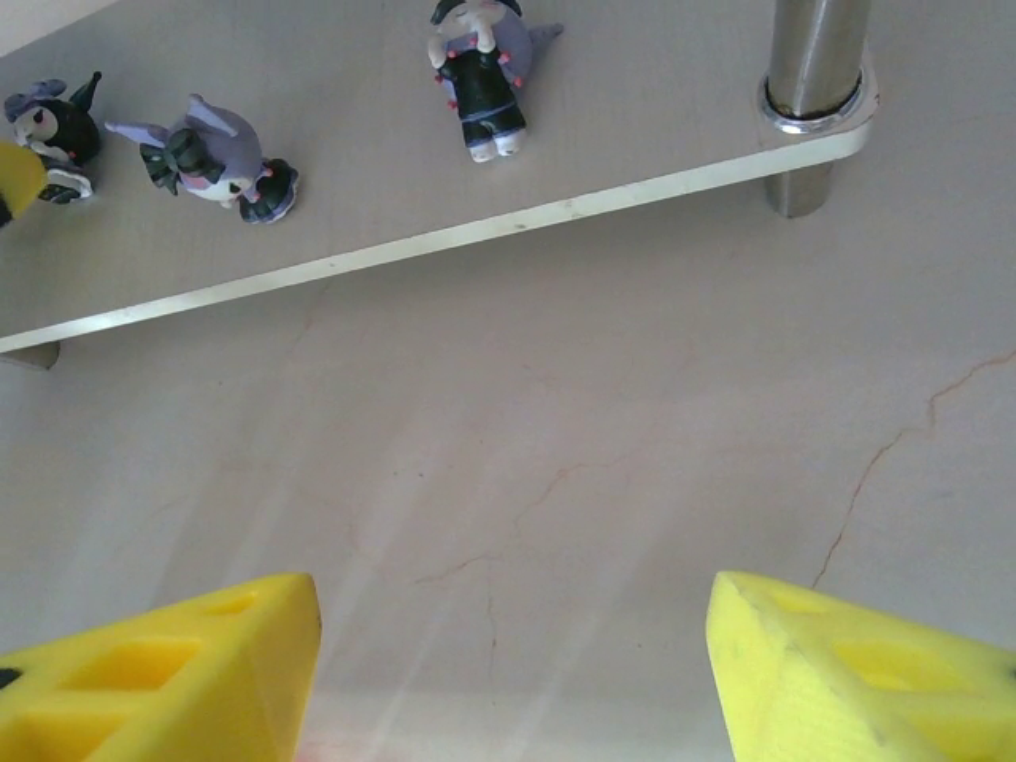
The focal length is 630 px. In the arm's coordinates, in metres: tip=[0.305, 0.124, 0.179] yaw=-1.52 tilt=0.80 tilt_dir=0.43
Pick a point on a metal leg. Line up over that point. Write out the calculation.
Metal leg: pixel (813, 83)
Going straight down, the gripper lands at: (663, 572)
Error right in the picture ≈ 0.063 m
Error up in the picture ≈ 0.141 m
Picture right, in the arm's axes = (cos(yaw), sin(yaw)) = (cos(-1.52), sin(-1.52)) = (0.051, -0.999)
Picture up, in the arm's axes = (-sin(yaw), cos(yaw)) = (0.999, 0.051)
Move = error right · picture right + error up · picture up = 0.063 · (0.051, -0.999) + 0.141 · (0.999, 0.051) = (0.144, -0.056) m
Goal = tip + move = (0.305, 0.124) + (0.144, -0.056) = (0.449, 0.068) m
Length of the move = √(0.144² + (-0.056)²) = 0.155 m
Lined up before the move (within 0.02 m)? 0.155 ≥ 0.02, so no
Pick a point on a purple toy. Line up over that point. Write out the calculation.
Purple toy: pixel (210, 151)
Going straight down, the gripper lands at: (663, 572)
Error right in the picture ≈ -0.138 m
Error up in the picture ≈ 0.147 m
Picture right, in the arm's axes = (cos(yaw), sin(yaw)) = (cos(-1.52), sin(-1.52)) = (0.051, -0.999)
Picture up, in the arm's axes = (-sin(yaw), cos(yaw)) = (0.999, 0.051)
Move = error right · picture right + error up · picture up = -0.138 · (0.051, -0.999) + 0.147 · (0.999, 0.051) = (0.140, 0.145) m
Goal = tip + move = (0.305, 0.124) + (0.140, 0.145) = (0.445, 0.269) m
Length of the move = √(0.140² + 0.145²) = 0.202 m
Lined up before the move (within 0.02 m)? 0.202 ≥ 0.02, so no
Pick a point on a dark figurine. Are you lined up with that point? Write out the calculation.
Dark figurine: pixel (57, 127)
Going straight down, the gripper lands at: (663, 572)
Error right in the picture ≈ -0.272 m
Error up in the picture ≈ 0.210 m
Picture right, in the arm's axes = (cos(yaw), sin(yaw)) = (cos(-1.52), sin(-1.52)) = (0.051, -0.999)
Picture up, in the arm's axes = (-sin(yaw), cos(yaw)) = (0.999, 0.051)
Move = error right · picture right + error up · picture up = -0.272 · (0.051, -0.999) + 0.210 · (0.999, 0.051) = (0.196, 0.282) m
Goal = tip + move = (0.305, 0.124) + (0.196, 0.282) = (0.501, 0.406) m
Length of the move = √(0.196² + 0.282²) = 0.343 m
Lined up (within 0.02 m)? 0.343 ≥ 0.02, so no
